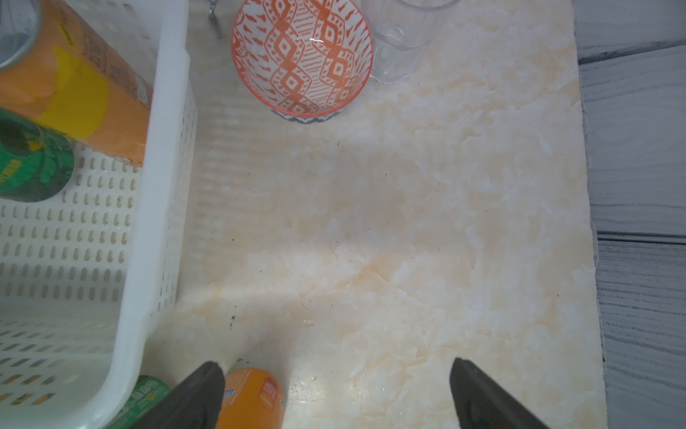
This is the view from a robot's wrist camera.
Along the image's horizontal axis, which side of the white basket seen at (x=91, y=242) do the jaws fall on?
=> Right.
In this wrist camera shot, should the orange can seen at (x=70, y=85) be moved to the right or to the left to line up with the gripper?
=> Right.
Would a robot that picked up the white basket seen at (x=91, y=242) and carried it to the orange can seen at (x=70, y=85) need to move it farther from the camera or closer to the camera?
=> Closer.
